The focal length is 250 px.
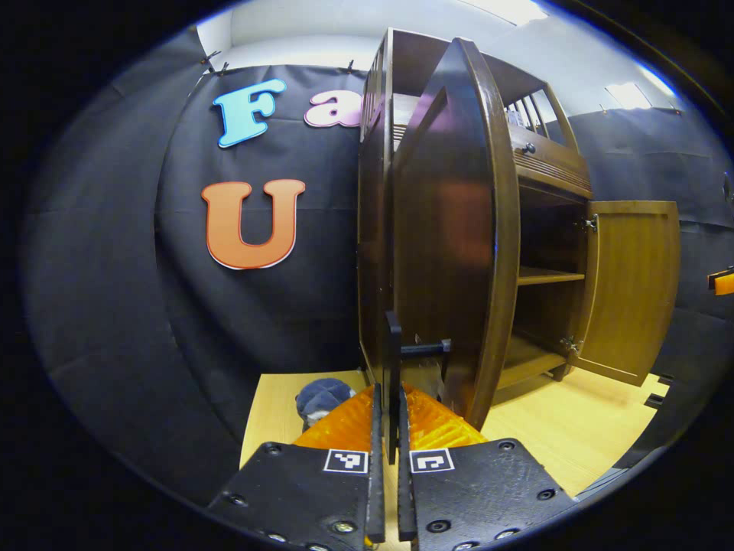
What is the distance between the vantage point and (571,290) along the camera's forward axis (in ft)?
1.628

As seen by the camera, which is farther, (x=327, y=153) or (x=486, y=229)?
(x=327, y=153)

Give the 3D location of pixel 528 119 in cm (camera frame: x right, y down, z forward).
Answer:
(54.2, -63.0, 54.4)

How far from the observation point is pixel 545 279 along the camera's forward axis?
41.3cm

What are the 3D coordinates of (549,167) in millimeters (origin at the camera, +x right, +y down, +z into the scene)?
(384, -269, 370)

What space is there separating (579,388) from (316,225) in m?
0.980

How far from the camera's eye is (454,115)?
133mm

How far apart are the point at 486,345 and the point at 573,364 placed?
664 millimetres

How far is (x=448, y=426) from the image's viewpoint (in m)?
0.084

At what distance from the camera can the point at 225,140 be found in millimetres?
586

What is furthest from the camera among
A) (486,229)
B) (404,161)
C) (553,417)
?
(553,417)

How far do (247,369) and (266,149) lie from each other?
820mm

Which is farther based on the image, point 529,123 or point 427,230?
point 529,123

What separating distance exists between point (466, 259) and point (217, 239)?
71.7 centimetres

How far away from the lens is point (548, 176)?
1.217 feet

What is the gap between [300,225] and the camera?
711 mm

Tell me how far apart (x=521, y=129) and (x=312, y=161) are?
23.83 inches

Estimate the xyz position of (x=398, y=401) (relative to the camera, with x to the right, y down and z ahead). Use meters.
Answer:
(0.016, 0.077, 0.115)

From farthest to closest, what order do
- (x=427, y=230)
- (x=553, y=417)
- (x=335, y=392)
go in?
(x=553, y=417) → (x=335, y=392) → (x=427, y=230)

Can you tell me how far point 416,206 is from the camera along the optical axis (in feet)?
0.770

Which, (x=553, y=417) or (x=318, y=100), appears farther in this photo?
(x=318, y=100)

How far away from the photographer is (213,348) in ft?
2.171

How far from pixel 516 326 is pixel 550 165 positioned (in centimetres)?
62.9
